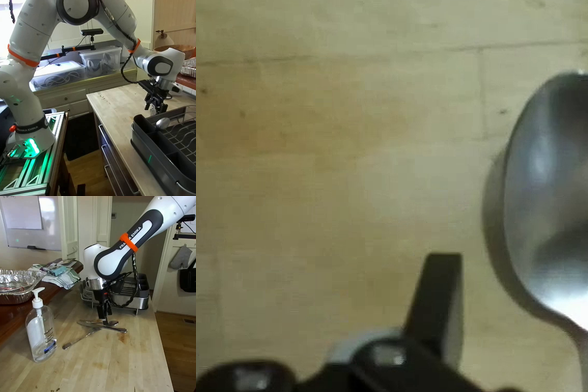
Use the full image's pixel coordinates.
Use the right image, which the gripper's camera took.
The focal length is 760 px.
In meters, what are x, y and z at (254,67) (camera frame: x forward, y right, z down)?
(0.198, -0.033, -0.032)

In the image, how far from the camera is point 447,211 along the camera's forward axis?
7.70 inches

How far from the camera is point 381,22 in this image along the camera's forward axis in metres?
0.20

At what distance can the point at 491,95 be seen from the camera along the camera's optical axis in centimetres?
19.3

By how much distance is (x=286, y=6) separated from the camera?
0.645ft

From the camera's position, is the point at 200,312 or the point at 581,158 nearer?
the point at 581,158

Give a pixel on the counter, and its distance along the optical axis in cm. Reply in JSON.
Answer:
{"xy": [265, 189], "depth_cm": 19.9}

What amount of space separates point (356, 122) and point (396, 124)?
10 millimetres

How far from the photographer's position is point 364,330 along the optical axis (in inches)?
7.83

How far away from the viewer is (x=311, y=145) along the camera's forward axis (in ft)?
0.65

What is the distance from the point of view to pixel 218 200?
0.657 ft

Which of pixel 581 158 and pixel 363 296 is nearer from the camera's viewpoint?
pixel 581 158

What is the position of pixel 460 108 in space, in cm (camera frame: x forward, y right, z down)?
(19.4, 1.8, -2.2)

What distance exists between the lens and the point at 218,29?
19.8cm

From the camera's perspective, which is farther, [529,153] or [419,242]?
[419,242]

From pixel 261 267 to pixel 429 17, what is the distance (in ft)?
0.25

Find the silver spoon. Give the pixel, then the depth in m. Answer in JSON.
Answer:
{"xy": [586, 182], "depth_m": 0.180}

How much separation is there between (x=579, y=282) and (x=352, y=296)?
0.06 m

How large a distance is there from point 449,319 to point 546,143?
6.0 cm
